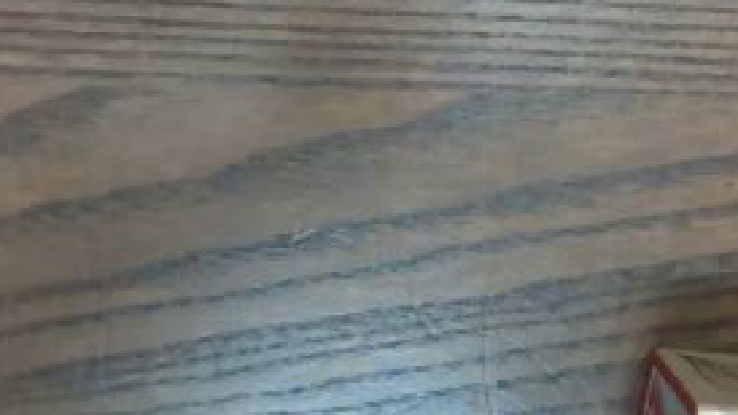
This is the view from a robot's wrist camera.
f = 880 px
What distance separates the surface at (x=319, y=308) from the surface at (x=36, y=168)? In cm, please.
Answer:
6.1 centimeters.
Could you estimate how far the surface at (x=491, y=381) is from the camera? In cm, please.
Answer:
18.8 centimeters.
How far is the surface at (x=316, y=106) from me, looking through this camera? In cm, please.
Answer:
17.4 centimeters.
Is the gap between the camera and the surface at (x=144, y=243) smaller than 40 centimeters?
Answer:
Yep.
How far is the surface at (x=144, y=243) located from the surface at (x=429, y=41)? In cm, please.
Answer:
7.0 centimeters.
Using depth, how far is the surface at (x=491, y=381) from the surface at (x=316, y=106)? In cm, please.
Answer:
7.0 centimeters.
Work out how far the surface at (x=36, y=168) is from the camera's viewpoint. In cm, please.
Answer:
17.7 centimeters.
